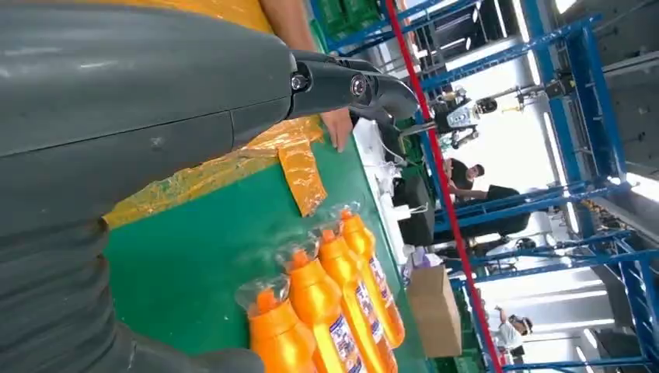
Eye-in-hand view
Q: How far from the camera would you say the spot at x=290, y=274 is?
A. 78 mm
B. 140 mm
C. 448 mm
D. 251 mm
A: C.
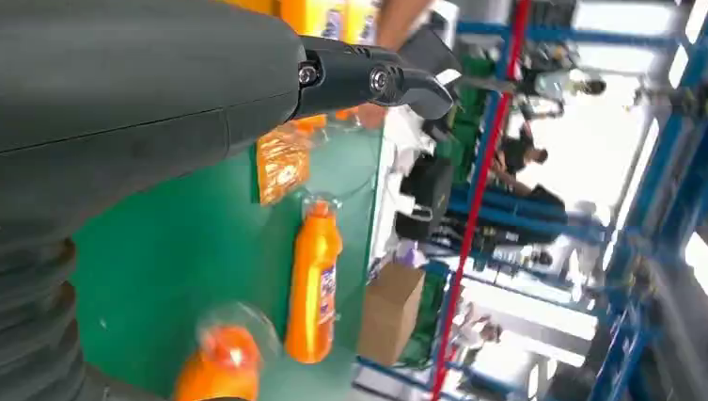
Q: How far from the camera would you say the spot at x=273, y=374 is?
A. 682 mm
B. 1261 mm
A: A.
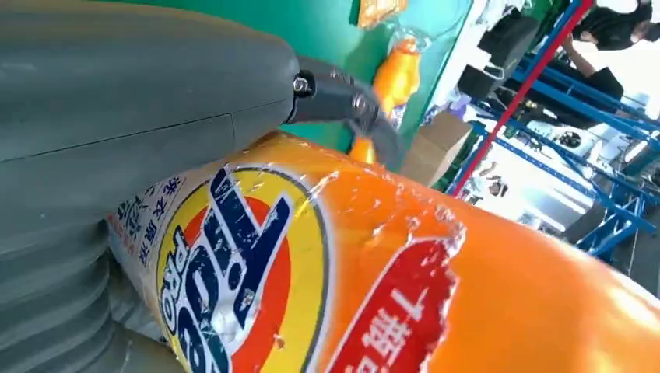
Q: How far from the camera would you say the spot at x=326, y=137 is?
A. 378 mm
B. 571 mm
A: B.
